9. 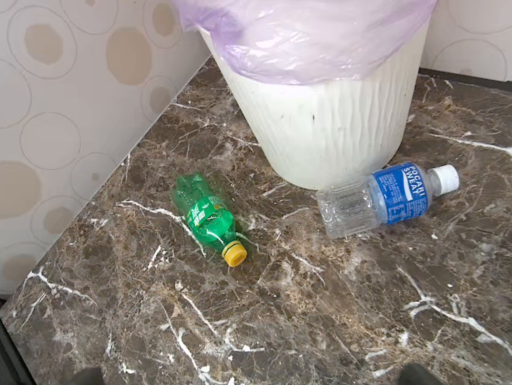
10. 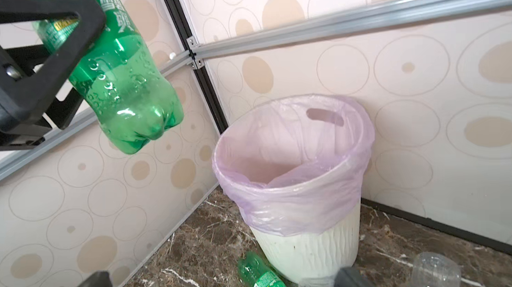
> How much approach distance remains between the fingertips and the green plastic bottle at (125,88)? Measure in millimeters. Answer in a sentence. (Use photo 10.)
Along the tool axis, the green plastic bottle at (125,88) sits beyond the tool tip by 102 millimetres.
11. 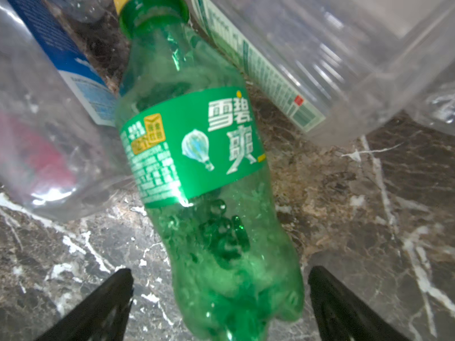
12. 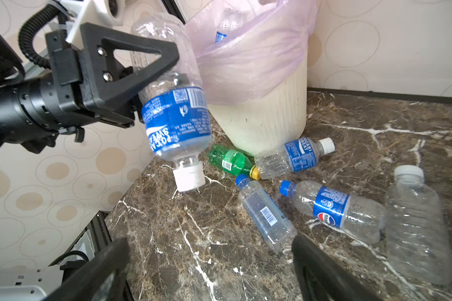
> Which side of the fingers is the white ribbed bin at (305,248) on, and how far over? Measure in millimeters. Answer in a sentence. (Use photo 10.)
For the fingers to line up with the white ribbed bin at (305,248), the hand should shift 145 millimetres right.
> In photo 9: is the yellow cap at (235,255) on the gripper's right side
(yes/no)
No
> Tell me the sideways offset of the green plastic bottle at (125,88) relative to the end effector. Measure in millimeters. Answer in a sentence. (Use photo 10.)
The side-to-side move that centers the gripper on the green plastic bottle at (125,88) is 67 millimetres left.
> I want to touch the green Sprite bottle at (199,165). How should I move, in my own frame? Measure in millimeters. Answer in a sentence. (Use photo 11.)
The displacement from the fingertips to the green Sprite bottle at (199,165) in the end-effector frame is 6 millimetres left, 60 millimetres up and 4 millimetres back.
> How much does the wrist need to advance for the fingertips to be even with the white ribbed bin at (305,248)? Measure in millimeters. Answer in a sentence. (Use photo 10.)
Only counting the approach direction, the white ribbed bin at (305,248) is forward of the fingertip plane by 224 millimetres.
